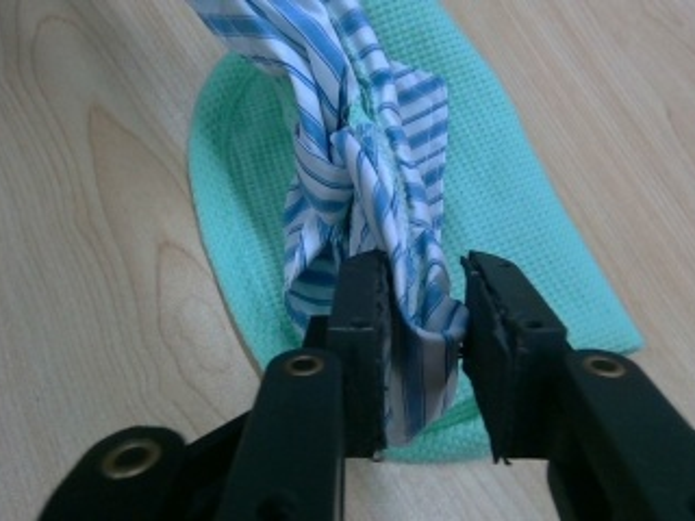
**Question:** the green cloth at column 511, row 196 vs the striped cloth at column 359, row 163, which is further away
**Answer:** green cloth

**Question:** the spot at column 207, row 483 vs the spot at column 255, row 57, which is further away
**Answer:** spot at column 255, row 57

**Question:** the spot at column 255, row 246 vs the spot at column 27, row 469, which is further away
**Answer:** spot at column 255, row 246

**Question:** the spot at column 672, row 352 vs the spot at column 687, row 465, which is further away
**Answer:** spot at column 672, row 352

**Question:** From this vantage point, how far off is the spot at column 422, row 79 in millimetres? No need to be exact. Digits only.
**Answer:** 149

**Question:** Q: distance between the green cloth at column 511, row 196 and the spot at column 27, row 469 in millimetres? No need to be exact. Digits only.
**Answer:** 164

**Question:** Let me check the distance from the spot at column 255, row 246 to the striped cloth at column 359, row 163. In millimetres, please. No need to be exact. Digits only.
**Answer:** 70

